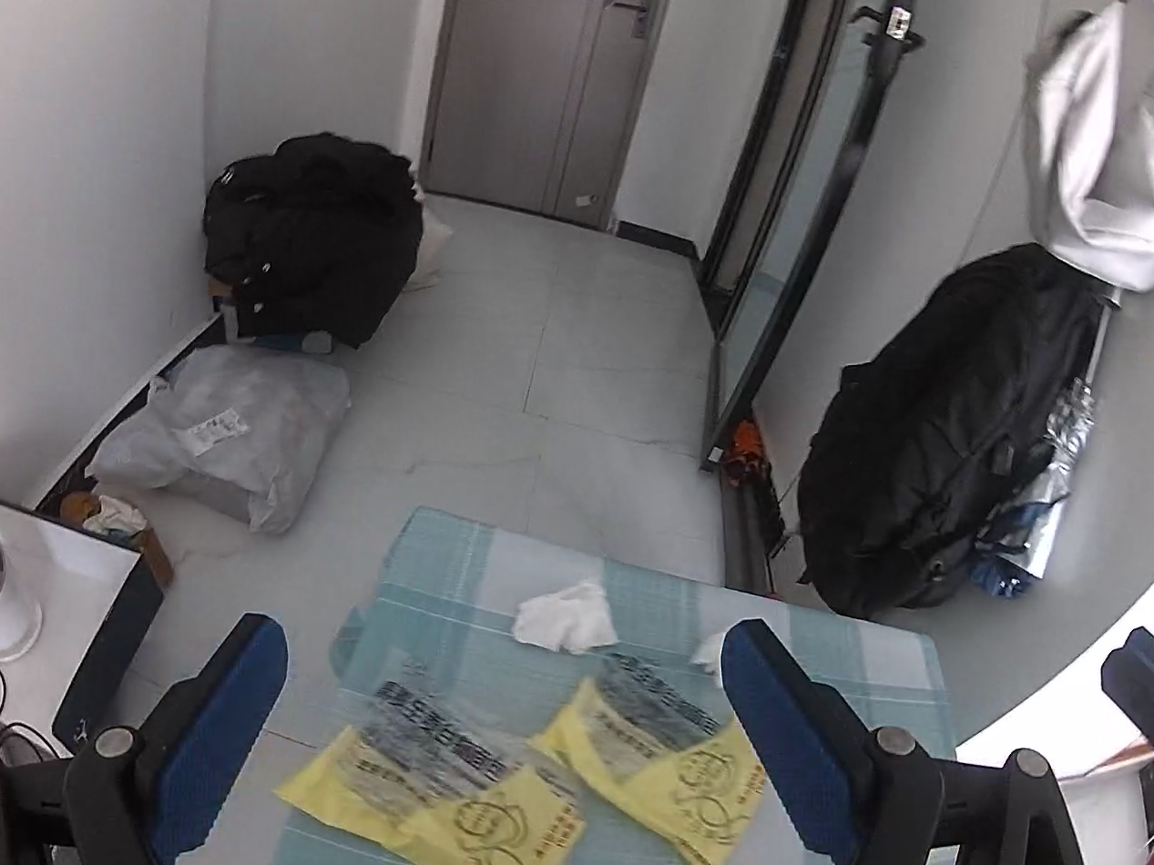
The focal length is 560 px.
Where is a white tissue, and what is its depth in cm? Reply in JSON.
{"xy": [569, 618], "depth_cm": 30.2}
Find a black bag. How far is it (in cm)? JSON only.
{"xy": [311, 228], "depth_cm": 85.3}
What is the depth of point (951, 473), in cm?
40.1
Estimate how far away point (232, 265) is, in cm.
80.9
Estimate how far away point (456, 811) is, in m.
0.22
